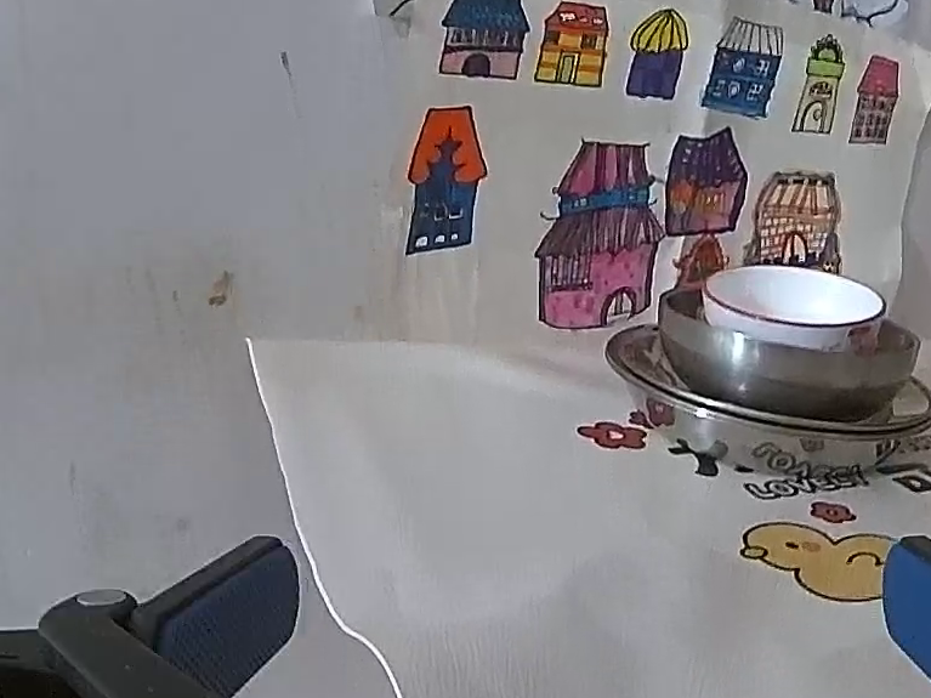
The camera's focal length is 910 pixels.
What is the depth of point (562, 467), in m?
0.37
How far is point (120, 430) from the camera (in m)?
0.44
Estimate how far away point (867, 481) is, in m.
0.39
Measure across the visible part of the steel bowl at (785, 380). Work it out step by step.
True size ≈ 11.7 cm
Edges: (660, 340), (910, 379)
Size in the image = sqrt((910 - 660)^2 + (379 - 340)^2) = 253 px
